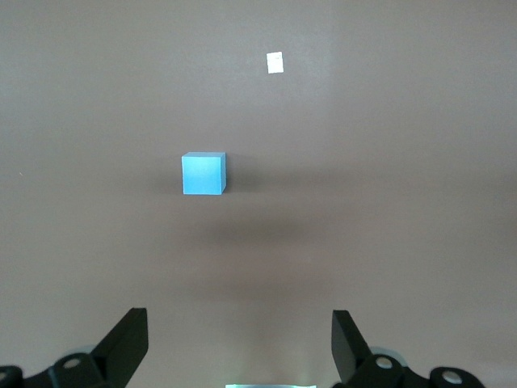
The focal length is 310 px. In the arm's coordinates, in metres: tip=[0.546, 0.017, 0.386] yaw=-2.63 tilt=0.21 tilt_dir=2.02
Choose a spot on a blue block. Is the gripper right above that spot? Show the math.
Blue block: pixel (203, 167)
Going straight down, the gripper lands at: (257, 167)
Error right in the image ≈ -0.081 m
Error up in the image ≈ 0.012 m
Image right, in the arm's axes = (cos(yaw), sin(yaw)) = (cos(-2.63), sin(-2.63)) = (-0.872, -0.490)
Image up, in the arm's axes = (-sin(yaw), cos(yaw)) = (0.490, -0.872)
Move = error right × image right + error up × image up = -0.081 × (-0.872, -0.490) + 0.012 × (0.490, -0.872) = (0.077, 0.029) m
Target = tip + move = (0.546, 0.017) + (0.077, 0.029) = (0.623, 0.046) m
Distance to move = √(0.077² + 0.029²) = 0.082 m
Lined up (within 0.02 m)? 0.082 ≥ 0.02, so no
